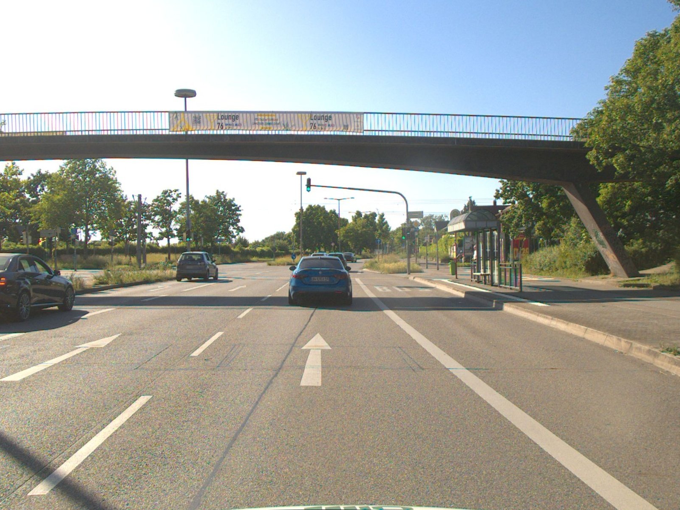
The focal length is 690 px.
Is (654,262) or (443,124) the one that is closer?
(443,124)

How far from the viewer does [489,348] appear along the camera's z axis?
36.6 ft

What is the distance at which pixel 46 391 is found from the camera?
7856 millimetres

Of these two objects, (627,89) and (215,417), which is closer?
(215,417)

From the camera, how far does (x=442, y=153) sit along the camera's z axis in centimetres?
2936

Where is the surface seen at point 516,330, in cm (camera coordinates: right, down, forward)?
(351, 142, 1374)

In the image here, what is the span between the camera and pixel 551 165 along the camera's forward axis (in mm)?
29435

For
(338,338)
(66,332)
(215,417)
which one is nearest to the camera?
(215,417)

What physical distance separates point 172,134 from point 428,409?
907 inches

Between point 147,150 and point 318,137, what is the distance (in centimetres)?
741

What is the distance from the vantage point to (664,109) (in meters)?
21.0

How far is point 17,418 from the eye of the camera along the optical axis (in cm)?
665

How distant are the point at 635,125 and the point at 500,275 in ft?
23.9

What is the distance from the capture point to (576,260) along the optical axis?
34370 millimetres

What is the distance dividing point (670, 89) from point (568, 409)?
1658 cm

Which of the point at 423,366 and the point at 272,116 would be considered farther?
the point at 272,116

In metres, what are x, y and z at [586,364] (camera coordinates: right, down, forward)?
(3.41, 1.44, 9.58)

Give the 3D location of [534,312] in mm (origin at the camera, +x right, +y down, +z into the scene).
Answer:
(4577, 1294, 16301)

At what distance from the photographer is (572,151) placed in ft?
94.1

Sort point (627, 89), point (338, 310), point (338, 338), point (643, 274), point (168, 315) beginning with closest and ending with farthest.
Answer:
1. point (338, 338)
2. point (168, 315)
3. point (338, 310)
4. point (627, 89)
5. point (643, 274)

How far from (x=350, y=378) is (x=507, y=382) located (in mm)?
1919

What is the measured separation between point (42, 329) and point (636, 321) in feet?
39.3

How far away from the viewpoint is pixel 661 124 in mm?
22307
